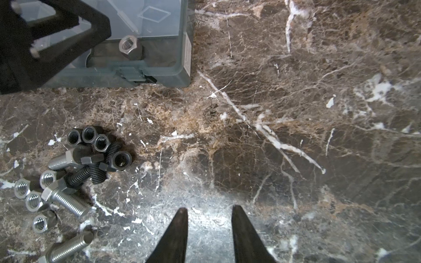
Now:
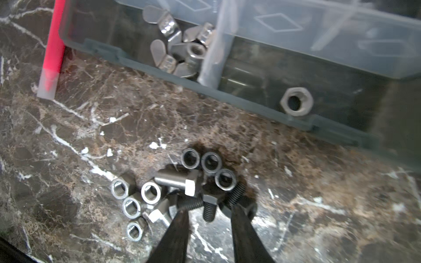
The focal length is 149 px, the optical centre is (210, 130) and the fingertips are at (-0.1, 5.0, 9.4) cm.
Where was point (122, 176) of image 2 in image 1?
[25, 178]
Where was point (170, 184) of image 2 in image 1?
[61, 165]
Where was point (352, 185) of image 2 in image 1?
[192, 113]
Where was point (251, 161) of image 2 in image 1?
[124, 124]
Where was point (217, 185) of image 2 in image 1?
[96, 150]
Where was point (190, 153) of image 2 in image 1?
[73, 133]
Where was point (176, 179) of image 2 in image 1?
[62, 158]
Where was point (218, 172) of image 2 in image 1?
[95, 140]
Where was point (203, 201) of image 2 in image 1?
[85, 166]
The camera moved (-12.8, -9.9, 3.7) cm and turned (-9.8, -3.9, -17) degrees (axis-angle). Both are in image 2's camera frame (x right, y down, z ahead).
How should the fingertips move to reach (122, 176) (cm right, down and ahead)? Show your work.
Same point in image 1: (25, 178)
Lens distortion: small
Corrected for the turn = (25, 178) rotated by (9.8, 3.9, 17) degrees = (48, 100)
Shift in y = 100 - 176 = -76 px
Pixels from centre = 100 - 130 = -30 px
Depth = (focal length × move down - pixels from centre × move ahead) / shift = (149 × (-9.9) - (-30) × 3.7) / (-76) = (-1475.1 - (-111)) / (-76) = -1364.1 / (-76) = 17.9 cm
Right of the camera ≈ -10.6 cm
Down from the camera ≈ 5.2 cm
Offset = (right, down, depth) - fingertips = (-10.6, 5.2, 17.9) - (-0.1, 5.0, 9.4) = (-10.5, 0.2, 8.5) cm
If I closed now, would that point be between the fingertips? no
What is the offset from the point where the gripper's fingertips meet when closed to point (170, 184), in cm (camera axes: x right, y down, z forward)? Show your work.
Same point in image 1: (61, 165)
Lens distortion: small
Corrected for the turn = (61, 165) rotated by (9.8, 3.9, 17) degrees = (80, 97)
Shift in x = 80 - 170 = -90 px
Pixels from centre = 80 - 210 = -130 px
Depth = (focal length × move right - pixels from centre × move ahead) / shift = (149 × (-12.8) - (-130) × 3.7) / (-90) = (-1907.2 - (-481)) / (-90) = -1426.2 / (-90) = 15.8 cm
Right of the camera ≈ -4.4 cm
Down from the camera ≈ 5.4 cm
Offset = (right, down, depth) - fingertips = (-4.4, 5.4, 15.8) - (-0.1, 5.0, 9.4) = (-4.3, 0.4, 6.4) cm
If I closed now, would that point be between the fingertips? no
